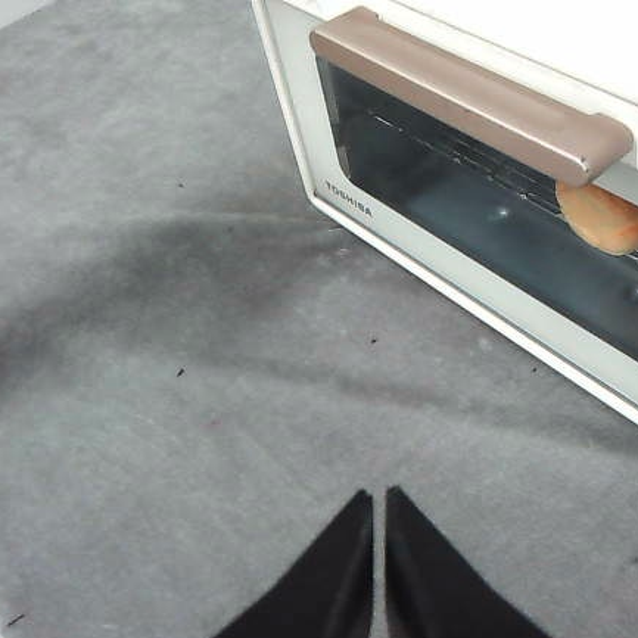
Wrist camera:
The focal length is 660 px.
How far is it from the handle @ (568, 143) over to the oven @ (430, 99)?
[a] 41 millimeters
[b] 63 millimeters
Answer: [b] 63 millimeters
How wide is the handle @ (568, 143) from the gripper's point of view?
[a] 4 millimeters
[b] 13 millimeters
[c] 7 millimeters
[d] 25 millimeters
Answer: [d] 25 millimeters
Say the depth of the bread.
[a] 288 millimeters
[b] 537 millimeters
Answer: [a] 288 millimeters
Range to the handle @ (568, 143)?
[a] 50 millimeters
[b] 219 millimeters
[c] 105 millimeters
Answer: [b] 219 millimeters
